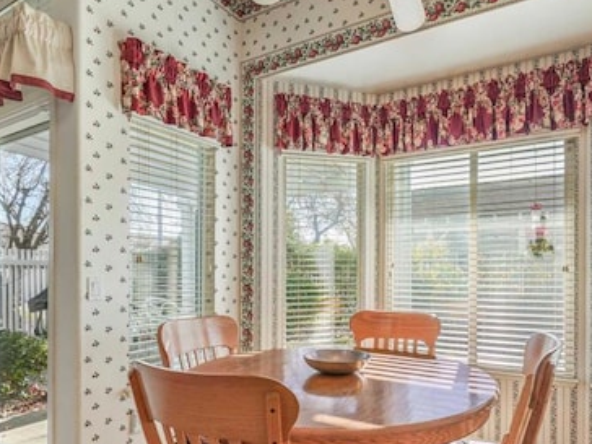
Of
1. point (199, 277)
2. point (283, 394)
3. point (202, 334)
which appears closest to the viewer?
point (283, 394)

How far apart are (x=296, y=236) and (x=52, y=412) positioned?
5.85 ft

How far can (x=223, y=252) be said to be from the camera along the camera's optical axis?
9.99 ft

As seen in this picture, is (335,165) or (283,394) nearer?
(283,394)

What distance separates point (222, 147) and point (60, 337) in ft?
5.00

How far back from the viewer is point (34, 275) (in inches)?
134

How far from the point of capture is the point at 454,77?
9.97 feet

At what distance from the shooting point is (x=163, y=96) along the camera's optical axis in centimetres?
264

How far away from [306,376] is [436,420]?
654 millimetres

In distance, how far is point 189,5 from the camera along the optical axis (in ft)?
9.75

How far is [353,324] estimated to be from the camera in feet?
8.23

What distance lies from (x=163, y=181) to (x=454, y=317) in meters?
2.11

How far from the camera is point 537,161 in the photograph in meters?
2.70

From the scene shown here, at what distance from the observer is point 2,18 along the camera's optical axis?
2385 millimetres

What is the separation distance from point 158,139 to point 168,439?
6.65 feet

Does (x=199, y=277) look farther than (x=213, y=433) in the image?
Yes

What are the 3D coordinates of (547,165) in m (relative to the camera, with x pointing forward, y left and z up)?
(2.66, -1.62, 0.36)

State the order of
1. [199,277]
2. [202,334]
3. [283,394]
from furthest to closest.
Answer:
[199,277] > [202,334] > [283,394]

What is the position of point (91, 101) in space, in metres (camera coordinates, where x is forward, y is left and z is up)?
(2.38, 0.99, 0.58)

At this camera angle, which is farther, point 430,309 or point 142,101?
point 430,309

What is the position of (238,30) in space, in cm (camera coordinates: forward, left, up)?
(336, 39, 135)

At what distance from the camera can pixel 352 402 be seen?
1333mm

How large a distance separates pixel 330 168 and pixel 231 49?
1.07m
